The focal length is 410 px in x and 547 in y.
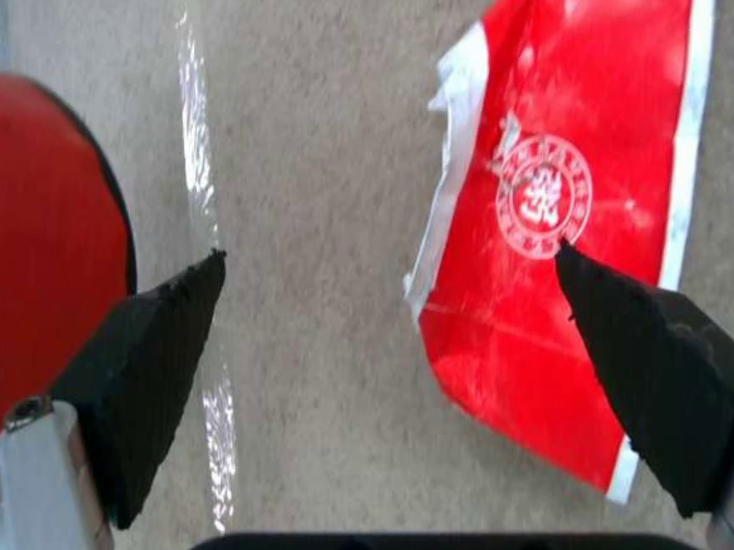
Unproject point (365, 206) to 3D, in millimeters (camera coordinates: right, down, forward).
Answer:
(-1, -31, 246)

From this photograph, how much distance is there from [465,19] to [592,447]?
158mm

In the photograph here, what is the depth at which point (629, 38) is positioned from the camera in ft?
0.49

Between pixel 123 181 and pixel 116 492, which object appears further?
pixel 123 181

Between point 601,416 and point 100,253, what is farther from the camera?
point 100,253

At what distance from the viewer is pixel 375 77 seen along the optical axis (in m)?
0.24

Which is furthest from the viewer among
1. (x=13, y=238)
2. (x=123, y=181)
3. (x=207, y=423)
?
(x=123, y=181)

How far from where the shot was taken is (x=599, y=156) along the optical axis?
158 millimetres

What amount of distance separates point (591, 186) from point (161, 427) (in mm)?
159

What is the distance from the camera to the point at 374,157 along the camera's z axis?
0.789 feet

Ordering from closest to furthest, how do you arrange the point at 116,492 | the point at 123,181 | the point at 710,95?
the point at 116,492, the point at 710,95, the point at 123,181

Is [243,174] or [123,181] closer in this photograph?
[243,174]

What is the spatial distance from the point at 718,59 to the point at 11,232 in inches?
12.47

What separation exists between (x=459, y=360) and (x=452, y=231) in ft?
0.14

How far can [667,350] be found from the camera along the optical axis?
82 millimetres

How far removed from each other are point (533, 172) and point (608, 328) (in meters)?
0.08

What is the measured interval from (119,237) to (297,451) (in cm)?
16.1

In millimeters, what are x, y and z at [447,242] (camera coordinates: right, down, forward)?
(31, -10, 161)

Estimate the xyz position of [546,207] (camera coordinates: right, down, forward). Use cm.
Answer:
(7.3, -2.1, 16.6)

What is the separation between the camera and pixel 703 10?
141mm

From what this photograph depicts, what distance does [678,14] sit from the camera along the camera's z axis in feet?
0.47

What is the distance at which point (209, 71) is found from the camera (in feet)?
1.10

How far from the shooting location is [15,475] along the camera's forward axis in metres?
0.06
